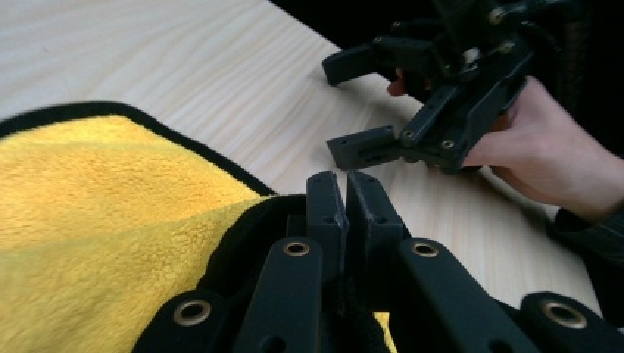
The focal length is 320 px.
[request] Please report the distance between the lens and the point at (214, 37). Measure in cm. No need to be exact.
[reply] 25
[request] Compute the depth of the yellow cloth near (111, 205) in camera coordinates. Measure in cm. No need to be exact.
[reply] 13
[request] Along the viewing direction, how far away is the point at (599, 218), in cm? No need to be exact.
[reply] 23
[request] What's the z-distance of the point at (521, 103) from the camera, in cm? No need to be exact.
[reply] 21
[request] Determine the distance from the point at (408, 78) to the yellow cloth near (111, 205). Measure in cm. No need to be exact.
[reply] 22
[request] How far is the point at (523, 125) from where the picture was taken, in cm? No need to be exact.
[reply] 21
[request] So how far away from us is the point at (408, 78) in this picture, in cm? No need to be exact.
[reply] 25
